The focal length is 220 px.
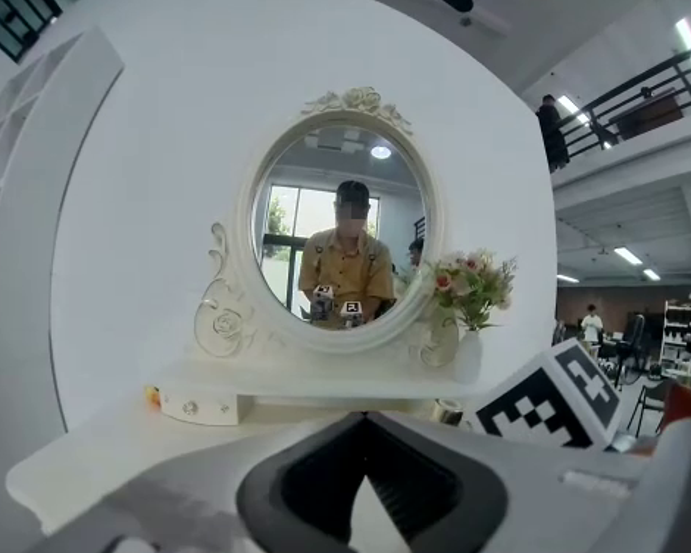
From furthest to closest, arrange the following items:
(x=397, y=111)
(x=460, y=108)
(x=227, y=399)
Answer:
(x=460, y=108)
(x=397, y=111)
(x=227, y=399)

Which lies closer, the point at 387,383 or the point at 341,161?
the point at 387,383

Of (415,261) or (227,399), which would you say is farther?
(415,261)

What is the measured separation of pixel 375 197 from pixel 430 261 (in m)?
0.213

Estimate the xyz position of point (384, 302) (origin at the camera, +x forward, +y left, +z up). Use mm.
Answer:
(529, -95, -62)

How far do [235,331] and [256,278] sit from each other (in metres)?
0.128

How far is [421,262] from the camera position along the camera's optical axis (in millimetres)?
544

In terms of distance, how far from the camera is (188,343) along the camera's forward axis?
1.453 feet

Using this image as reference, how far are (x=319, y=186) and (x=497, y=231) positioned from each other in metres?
0.544

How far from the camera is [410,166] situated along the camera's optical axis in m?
0.569

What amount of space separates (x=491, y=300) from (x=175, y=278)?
0.741 m

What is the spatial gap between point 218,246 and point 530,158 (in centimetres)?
113.9

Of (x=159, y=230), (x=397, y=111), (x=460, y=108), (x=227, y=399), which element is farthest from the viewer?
(x=460, y=108)

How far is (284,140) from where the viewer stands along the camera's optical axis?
51.5cm

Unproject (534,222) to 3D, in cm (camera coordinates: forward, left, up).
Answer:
(66.2, -69.3, 21.3)

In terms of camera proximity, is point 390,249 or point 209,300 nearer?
point 209,300

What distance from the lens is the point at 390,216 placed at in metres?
0.557

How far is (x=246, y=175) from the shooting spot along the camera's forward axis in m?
0.487

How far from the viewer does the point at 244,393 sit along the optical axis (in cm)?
35.1

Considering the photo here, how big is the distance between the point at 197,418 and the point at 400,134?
0.810 m

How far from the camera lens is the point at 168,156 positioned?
47.3cm

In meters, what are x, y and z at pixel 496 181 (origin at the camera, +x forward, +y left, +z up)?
(0.619, -0.489, 0.322)

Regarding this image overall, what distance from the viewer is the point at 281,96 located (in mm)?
514
